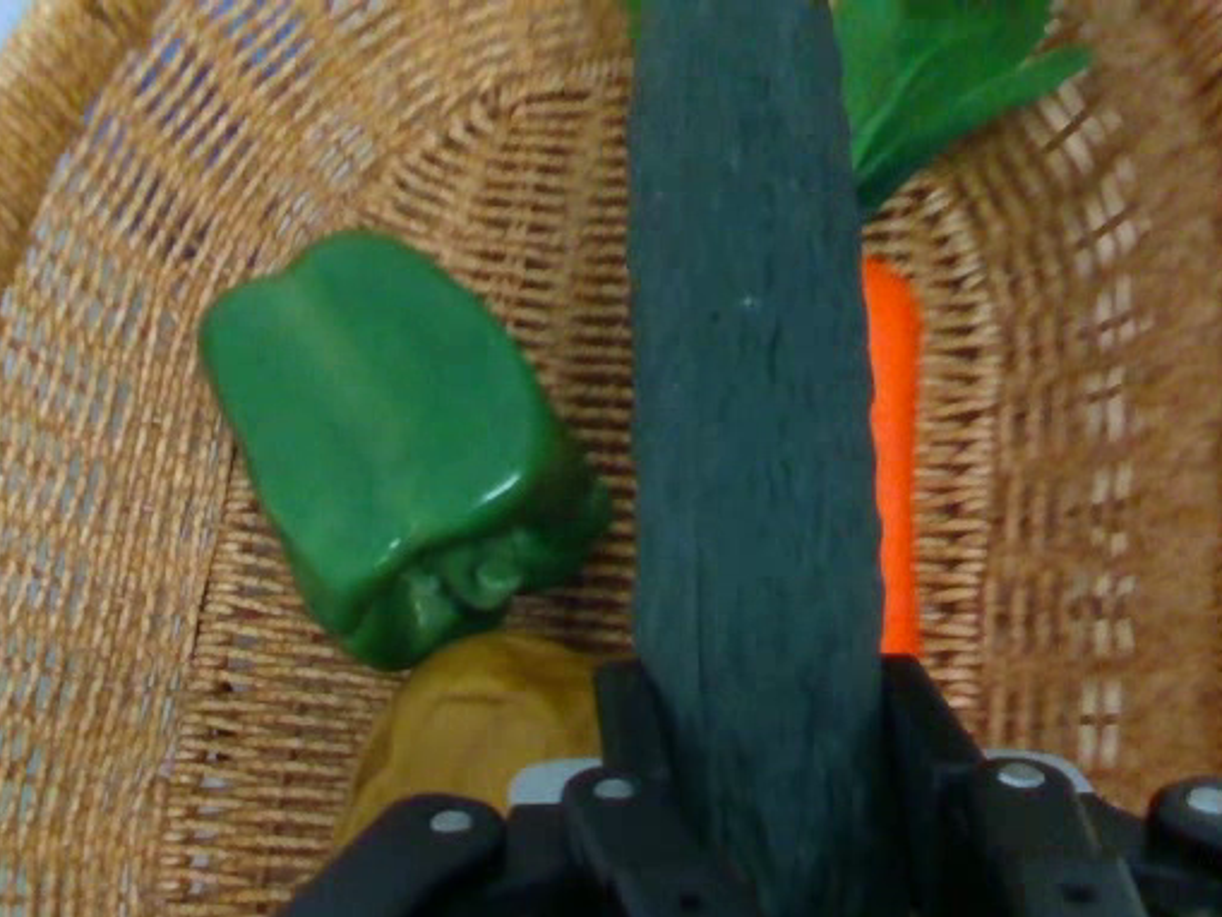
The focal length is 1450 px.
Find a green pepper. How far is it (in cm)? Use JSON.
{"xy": [397, 447], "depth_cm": 26.7}
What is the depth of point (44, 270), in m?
0.32
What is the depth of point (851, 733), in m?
0.17
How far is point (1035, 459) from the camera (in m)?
0.29
